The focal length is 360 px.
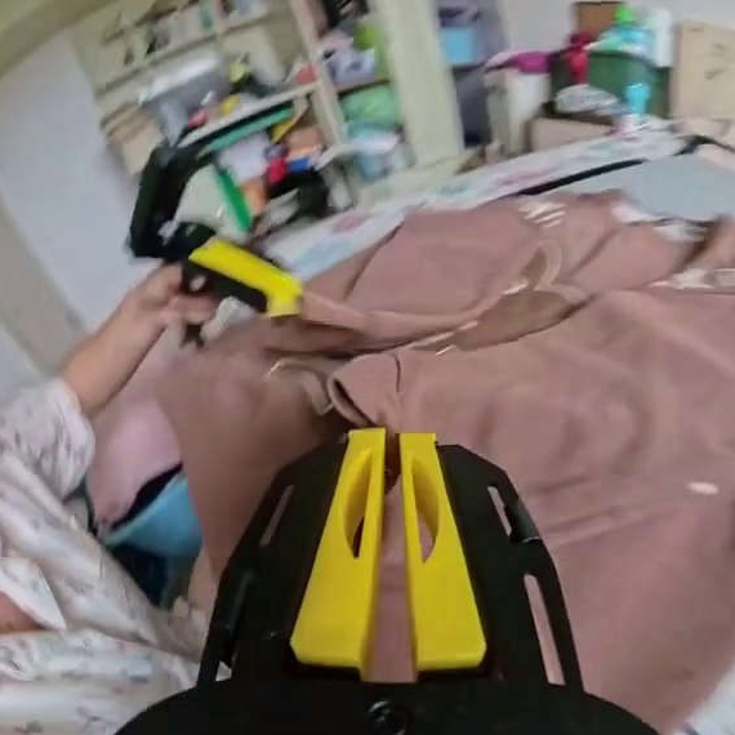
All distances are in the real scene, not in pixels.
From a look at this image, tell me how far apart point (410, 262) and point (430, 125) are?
12.446 ft

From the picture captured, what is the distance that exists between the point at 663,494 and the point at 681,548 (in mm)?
62

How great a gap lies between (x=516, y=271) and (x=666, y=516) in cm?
50.0

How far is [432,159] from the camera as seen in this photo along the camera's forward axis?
383.9 centimetres

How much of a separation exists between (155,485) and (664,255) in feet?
4.71

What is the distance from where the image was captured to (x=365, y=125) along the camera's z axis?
349.3 cm

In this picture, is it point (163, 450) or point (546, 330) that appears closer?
point (546, 330)

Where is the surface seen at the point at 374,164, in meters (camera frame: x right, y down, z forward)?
(0.047, -2.210, 3.712)

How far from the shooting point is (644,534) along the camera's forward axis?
0.27 m

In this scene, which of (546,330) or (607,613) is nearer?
(607,613)

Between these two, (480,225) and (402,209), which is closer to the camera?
(480,225)

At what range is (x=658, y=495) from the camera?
0.29m

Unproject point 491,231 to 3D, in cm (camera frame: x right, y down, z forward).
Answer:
(27.5, -31.9, 78.8)

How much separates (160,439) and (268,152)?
11.786 feet

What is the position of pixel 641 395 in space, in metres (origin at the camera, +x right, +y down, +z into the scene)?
(0.344, 0.019, 0.381)

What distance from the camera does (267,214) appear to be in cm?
396.7

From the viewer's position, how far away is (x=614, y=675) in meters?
0.19

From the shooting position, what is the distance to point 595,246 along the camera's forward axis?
65.1cm

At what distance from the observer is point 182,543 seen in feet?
3.43

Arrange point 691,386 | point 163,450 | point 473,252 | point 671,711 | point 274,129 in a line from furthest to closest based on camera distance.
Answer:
point 274,129, point 163,450, point 473,252, point 691,386, point 671,711

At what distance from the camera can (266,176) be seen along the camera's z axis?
3.73 metres

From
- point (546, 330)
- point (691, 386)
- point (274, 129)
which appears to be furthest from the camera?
point (274, 129)

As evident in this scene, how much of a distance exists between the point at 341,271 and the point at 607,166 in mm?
1193
